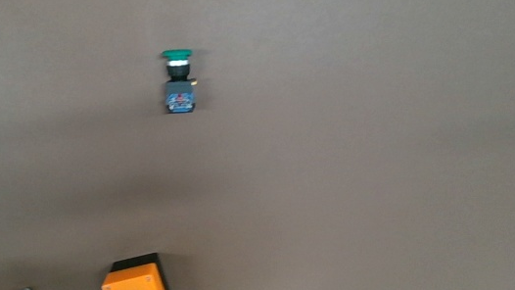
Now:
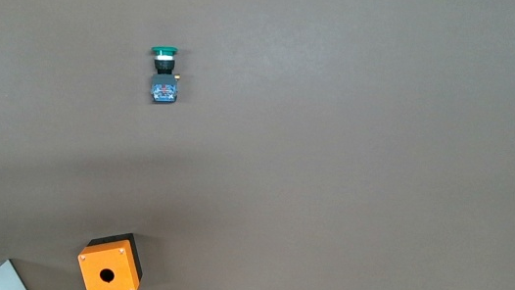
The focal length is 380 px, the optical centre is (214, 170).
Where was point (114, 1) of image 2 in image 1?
[114, 0]
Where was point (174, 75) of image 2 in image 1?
[190, 82]
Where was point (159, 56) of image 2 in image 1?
[171, 62]
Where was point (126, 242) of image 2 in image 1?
[152, 266]
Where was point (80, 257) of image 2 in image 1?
[105, 287]
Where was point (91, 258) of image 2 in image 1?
[116, 287]
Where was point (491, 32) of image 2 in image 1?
out of view
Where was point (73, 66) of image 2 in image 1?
[76, 78]
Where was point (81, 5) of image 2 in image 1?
[78, 7]
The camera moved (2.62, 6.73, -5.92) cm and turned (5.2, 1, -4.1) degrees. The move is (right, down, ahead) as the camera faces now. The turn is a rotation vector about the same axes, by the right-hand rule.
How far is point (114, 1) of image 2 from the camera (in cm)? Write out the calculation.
In image 1: (114, 0)
Lens distortion: small
Corrected for the turn = (114, 0) rotated by (-5.2, -1, 4.1) degrees = (121, 33)
Parallax in y = 33 - 1 = 32 px
Pixels from centre = 33 - 170 = -137 px
Depth = (focal length * move down - pixels from centre * move ahead) / parallax = (380 * 6.73 - (-137) * (-5.92)) / 32 = (2557.4 - 811.04) / 32 = 1746.36 / 32 = 54.6 cm
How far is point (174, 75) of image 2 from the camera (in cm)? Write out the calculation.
In image 1: (190, 82)
Lens distortion: small
Corrected for the turn = (190, 82) rotated by (-5.2, -1, 4.1) degrees = (189, 116)
Parallax in y = 116 - 75 = 41 px
Pixels from centre = 116 - 170 = -54 px
Depth = (focal length * move down - pixels from centre * move ahead) / parallax = (380 * 6.73 - (-54) * (-5.92)) / 41 = (2557.4 - 319.68) / 41 = 2237.72 / 41 = 54.6 cm
